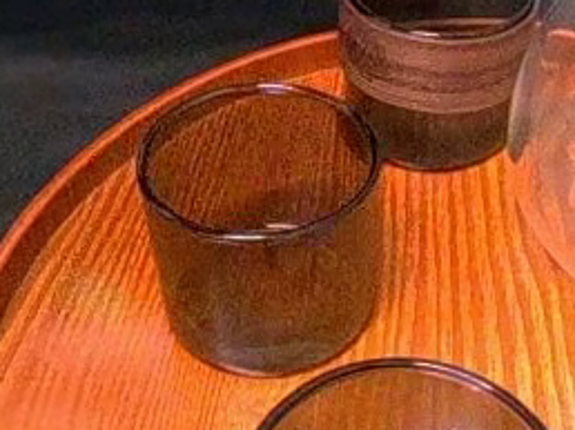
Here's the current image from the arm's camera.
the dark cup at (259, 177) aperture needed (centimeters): 6.1
